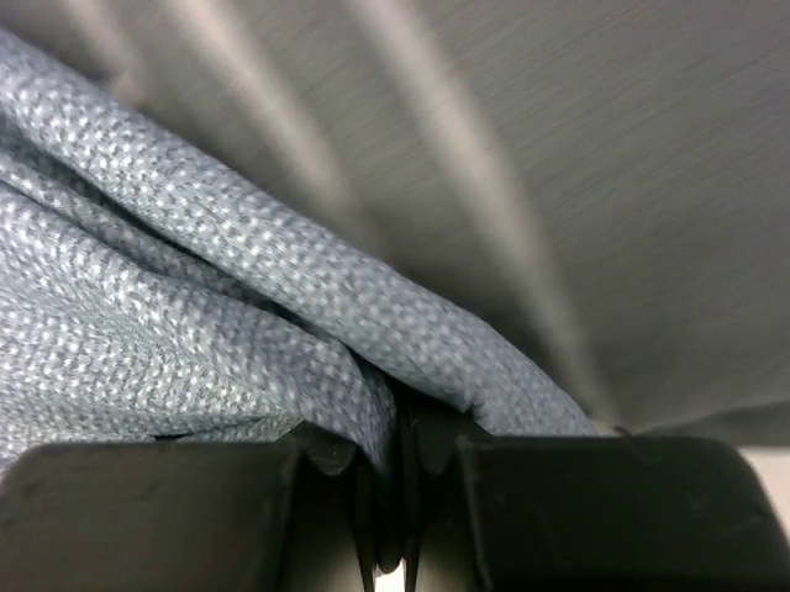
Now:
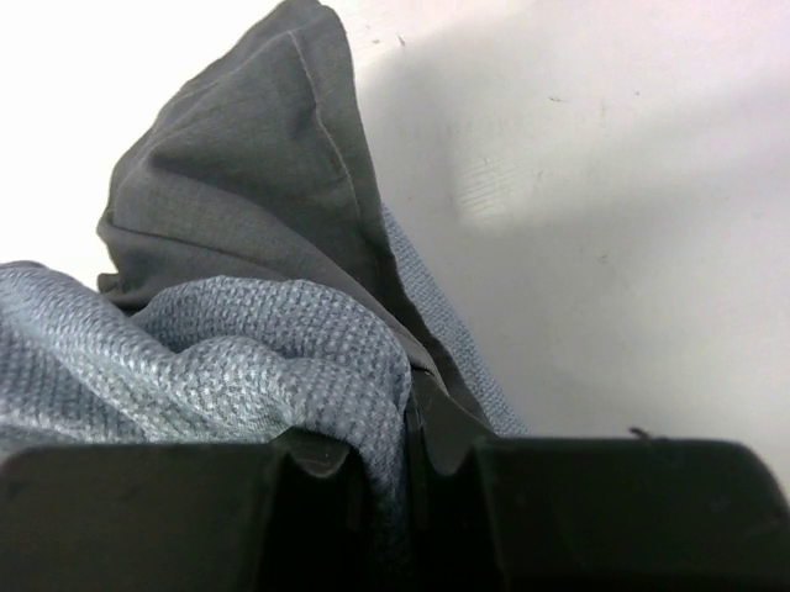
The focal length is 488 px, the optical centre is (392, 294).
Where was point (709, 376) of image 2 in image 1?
out of view
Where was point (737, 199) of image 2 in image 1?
out of view
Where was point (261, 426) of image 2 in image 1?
moved
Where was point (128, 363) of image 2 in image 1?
moved
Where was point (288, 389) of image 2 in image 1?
moved
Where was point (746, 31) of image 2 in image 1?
out of view
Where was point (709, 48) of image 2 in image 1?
out of view
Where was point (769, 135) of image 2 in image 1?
out of view
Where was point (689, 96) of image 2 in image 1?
out of view
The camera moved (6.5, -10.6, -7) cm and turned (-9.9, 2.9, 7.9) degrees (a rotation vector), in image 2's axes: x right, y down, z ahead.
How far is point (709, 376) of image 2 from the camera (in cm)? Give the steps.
Same point in image 1: out of view, so can't triangulate
Depth by eye ≈ 30.1 cm
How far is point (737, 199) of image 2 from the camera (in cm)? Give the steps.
Same point in image 1: out of view, so can't triangulate
Depth by eye ≈ 28.0 cm
